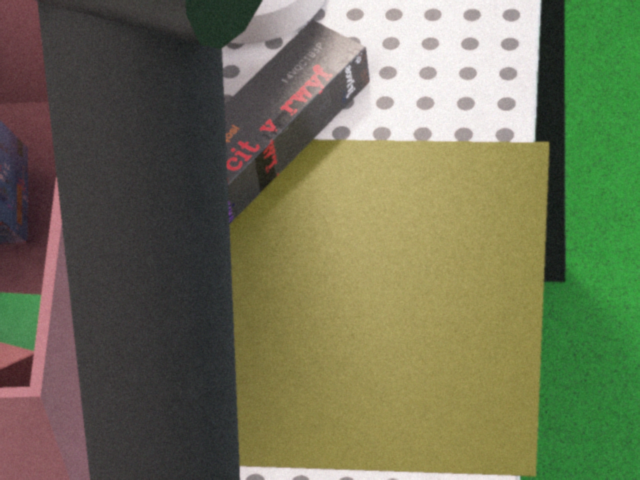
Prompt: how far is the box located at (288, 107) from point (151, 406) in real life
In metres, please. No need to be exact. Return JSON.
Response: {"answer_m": 0.6}

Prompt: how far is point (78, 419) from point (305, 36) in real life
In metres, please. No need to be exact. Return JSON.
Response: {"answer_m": 0.4}

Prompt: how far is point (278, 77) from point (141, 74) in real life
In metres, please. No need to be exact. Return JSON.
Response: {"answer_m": 0.7}

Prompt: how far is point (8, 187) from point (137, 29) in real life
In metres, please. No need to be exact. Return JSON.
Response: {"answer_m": 0.6}

